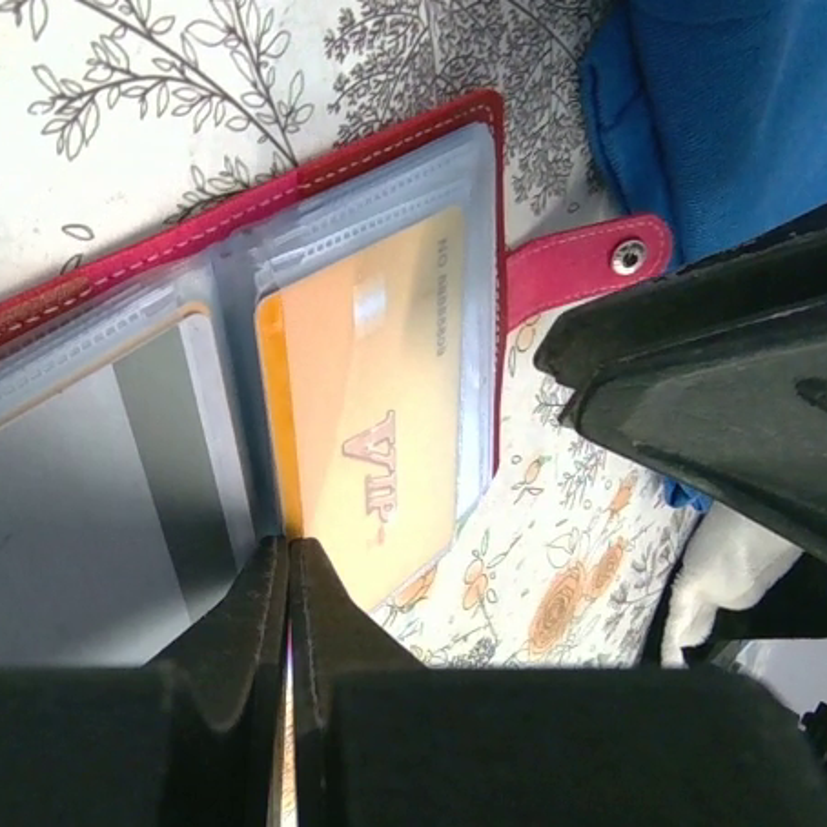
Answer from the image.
Q1. If the robot turned its wrist camera as little as possible so that the folded blue cloth at (804, 91) ended up dead centre, would it turn left or right?
A1. right

Q2. Tapping the tan-yellow credit card at (376, 419) on its right side as the camera sees it: will that move the tan-yellow credit card at (376, 419) away from the grey card at (39, 529)?
A2. no

Q3. In a mirrored copy of this image, which would be further right, the tan-yellow credit card at (376, 419) or the grey card at (39, 529)?
A3. the grey card

Q4. Was the camera aimed too far right to have the folded blue cloth at (804, 91) centred?
A4. no

